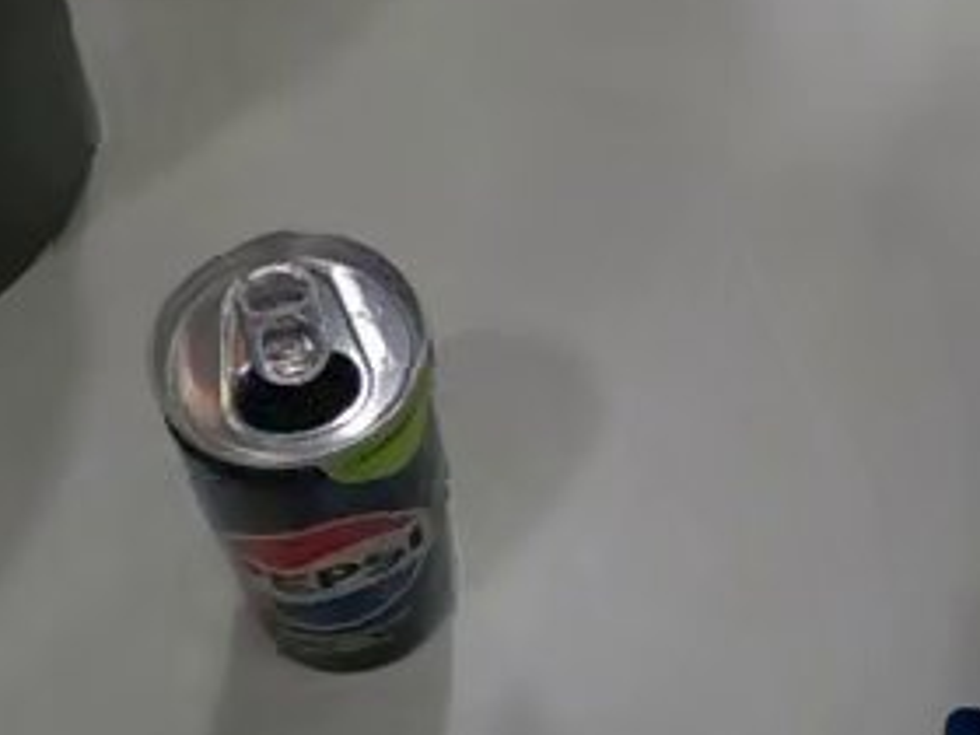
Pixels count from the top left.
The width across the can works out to 48 millimeters.
